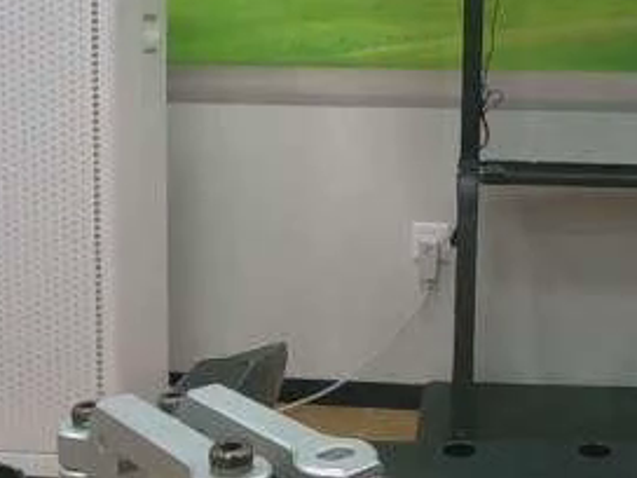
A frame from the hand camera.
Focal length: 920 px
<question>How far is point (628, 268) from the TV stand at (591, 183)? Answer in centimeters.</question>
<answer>About 40.6 centimeters</answer>
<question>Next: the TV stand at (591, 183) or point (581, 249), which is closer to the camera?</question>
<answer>The TV stand at (591, 183)</answer>
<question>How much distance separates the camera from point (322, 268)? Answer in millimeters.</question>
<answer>About 2148 millimeters</answer>
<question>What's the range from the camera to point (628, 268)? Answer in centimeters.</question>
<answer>About 200.0 centimeters</answer>
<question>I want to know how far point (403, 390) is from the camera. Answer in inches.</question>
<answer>About 84.9 inches</answer>
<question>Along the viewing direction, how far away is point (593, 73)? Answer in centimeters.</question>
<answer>About 192.6 centimeters</answer>
